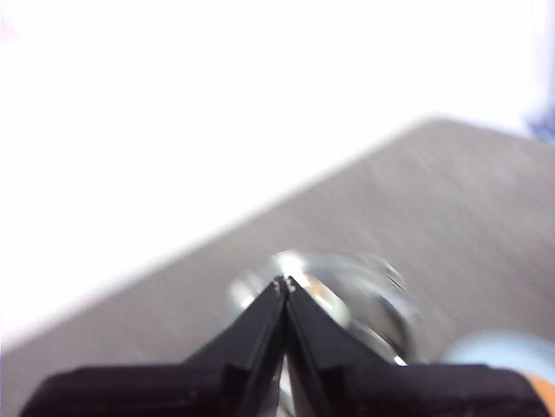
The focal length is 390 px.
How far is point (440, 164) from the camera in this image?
95.4 centimetres

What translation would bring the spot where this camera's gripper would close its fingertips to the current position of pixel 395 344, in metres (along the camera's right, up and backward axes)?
(0.144, -0.148, -0.378)

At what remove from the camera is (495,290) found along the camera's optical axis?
0.62 m

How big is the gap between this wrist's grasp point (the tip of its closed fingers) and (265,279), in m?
0.41

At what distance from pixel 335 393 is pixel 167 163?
78.7cm

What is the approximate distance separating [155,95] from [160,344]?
0.45 m

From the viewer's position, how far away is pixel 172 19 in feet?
2.33

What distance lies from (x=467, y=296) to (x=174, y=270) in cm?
55.2

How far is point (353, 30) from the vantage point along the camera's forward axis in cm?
93.0

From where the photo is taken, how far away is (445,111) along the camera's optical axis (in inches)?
47.16

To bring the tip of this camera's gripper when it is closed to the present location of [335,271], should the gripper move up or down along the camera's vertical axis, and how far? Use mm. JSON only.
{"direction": "down", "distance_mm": 59}

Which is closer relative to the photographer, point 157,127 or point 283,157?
point 157,127

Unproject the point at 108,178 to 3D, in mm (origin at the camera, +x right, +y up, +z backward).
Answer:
(-329, 57, -743)

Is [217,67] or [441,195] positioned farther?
[441,195]

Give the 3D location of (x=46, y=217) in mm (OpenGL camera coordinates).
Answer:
(-422, -15, -704)

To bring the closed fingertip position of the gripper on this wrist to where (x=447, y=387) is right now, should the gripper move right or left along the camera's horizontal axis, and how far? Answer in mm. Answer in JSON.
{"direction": "right", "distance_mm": 22}

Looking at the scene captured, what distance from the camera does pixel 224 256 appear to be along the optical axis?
2.702 ft

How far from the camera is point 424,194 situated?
86.9cm

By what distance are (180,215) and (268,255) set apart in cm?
21.8

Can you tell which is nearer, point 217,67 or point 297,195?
point 217,67

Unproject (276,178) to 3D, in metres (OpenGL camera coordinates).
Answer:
(-0.019, 0.076, -0.973)

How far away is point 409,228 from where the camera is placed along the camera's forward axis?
78.8 cm

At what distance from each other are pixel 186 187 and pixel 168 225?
0.300 feet

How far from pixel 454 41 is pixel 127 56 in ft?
2.99

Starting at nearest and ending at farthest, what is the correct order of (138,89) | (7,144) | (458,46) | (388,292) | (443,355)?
(388,292) → (443,355) → (7,144) → (138,89) → (458,46)

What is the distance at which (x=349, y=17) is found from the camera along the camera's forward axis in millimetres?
911

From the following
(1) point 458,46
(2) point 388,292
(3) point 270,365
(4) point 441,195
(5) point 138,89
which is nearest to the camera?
(3) point 270,365
